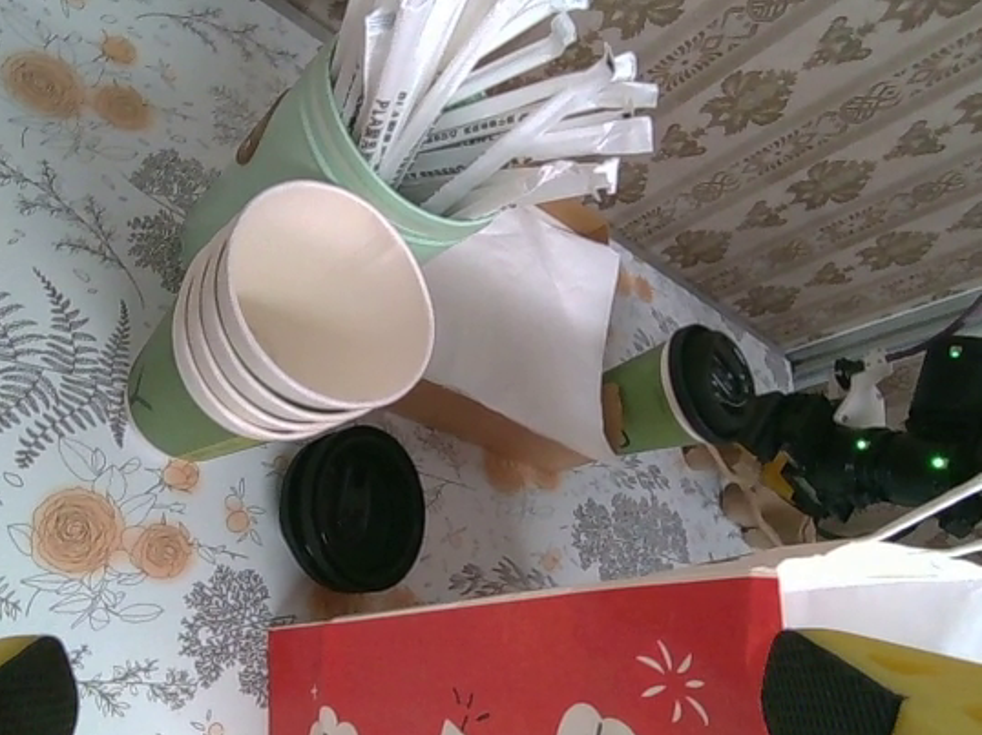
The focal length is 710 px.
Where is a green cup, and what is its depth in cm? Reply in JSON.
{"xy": [687, 391], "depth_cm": 48.2}
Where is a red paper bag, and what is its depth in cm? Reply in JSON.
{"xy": [590, 715], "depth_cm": 21.5}
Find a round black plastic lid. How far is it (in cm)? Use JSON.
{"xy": [351, 495], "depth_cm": 39.7}
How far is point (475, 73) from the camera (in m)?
0.331
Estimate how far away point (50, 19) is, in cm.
39.0
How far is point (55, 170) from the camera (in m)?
0.368
